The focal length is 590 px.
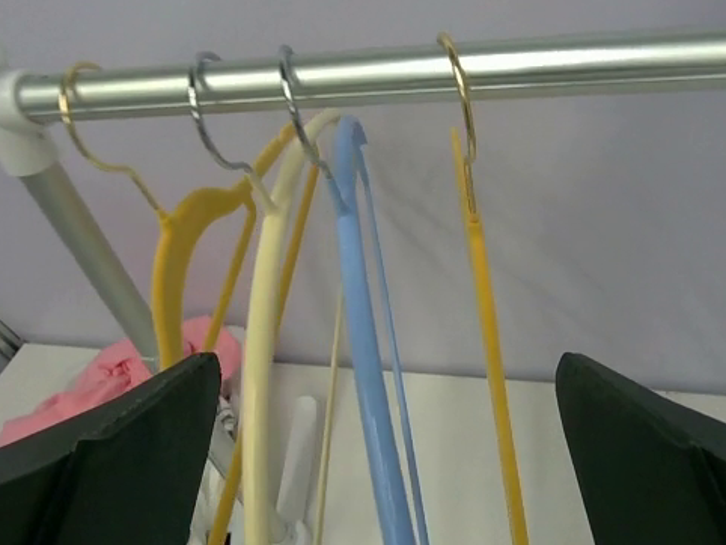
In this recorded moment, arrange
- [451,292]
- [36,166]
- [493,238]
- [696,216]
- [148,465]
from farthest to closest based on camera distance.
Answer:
[451,292] > [493,238] > [696,216] > [36,166] > [148,465]

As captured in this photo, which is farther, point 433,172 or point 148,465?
point 433,172

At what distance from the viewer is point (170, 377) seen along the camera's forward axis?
0.413ft

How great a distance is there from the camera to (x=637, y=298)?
0.574 m

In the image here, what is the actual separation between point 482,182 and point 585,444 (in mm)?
417

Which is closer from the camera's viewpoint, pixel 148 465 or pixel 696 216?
pixel 148 465

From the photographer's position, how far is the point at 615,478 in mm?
109

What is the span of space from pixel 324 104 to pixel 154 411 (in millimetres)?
145

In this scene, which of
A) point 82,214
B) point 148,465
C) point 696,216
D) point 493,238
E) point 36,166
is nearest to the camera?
point 148,465

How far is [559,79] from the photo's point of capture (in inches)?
7.65

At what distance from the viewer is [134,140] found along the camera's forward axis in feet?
1.966

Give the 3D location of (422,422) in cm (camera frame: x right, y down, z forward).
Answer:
(7.3, 18.3, 71.4)

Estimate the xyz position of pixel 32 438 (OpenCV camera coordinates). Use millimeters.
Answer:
(-50, 25, 91)

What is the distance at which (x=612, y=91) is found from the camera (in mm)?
195

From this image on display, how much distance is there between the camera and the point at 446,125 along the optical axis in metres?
0.490

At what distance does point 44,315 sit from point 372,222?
61.6 cm

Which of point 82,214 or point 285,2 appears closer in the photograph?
point 82,214

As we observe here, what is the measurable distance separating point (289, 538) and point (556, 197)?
0.436 metres

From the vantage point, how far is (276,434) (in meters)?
0.754

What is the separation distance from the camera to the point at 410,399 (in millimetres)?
742

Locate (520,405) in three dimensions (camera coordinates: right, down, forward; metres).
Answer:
(0.189, 0.160, 0.696)

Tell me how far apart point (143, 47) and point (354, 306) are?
0.388 m

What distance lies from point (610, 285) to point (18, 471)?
1.875 feet
